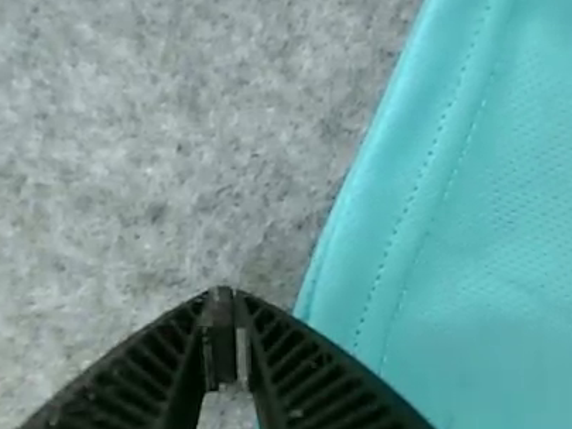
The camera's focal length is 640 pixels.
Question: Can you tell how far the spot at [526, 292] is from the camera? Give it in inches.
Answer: 5.1

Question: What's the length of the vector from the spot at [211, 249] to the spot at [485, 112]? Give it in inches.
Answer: 2.3

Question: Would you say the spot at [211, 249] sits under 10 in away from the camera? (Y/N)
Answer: Y

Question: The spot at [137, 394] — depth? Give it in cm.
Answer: 9.3

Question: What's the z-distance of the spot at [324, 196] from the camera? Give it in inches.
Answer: 5.0

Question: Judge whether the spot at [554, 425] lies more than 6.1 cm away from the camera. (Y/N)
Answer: Y

